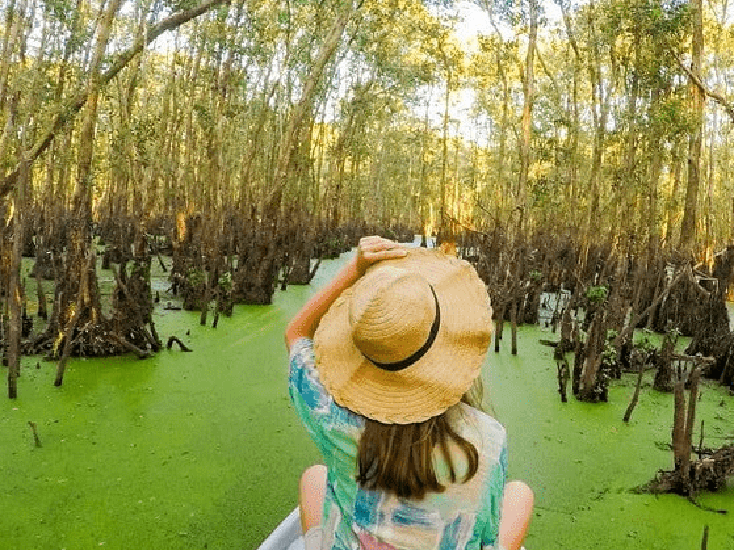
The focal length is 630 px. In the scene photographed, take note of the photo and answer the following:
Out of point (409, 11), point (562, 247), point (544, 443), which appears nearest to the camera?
point (544, 443)

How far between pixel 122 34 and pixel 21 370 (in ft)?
52.0

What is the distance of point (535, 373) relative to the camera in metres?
5.25

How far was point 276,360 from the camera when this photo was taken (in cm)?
520

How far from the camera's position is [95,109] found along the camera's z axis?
5039mm

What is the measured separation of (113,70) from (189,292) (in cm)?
286

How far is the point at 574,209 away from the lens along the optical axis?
43.5 ft

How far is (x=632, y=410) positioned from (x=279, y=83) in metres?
11.5

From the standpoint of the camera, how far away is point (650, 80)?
817 cm

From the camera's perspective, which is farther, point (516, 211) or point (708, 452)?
point (516, 211)

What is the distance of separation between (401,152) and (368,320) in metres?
34.2

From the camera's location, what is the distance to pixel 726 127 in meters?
21.3

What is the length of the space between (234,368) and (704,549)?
140 inches

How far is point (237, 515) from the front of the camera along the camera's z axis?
8.49ft

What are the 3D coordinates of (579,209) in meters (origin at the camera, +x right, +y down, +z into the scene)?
(6.59, -2.03, 18.93)

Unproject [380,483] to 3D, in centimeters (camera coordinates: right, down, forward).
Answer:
(3, 40, 118)

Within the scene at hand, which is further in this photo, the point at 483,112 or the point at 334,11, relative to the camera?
the point at 483,112

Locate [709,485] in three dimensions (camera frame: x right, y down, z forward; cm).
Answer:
(165, 101, 286)

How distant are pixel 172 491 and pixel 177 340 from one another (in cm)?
250

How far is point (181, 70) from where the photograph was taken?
16.6 m

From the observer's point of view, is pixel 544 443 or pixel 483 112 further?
pixel 483 112

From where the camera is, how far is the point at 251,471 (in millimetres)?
3014

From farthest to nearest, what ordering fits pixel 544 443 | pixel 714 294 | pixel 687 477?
pixel 714 294 → pixel 544 443 → pixel 687 477
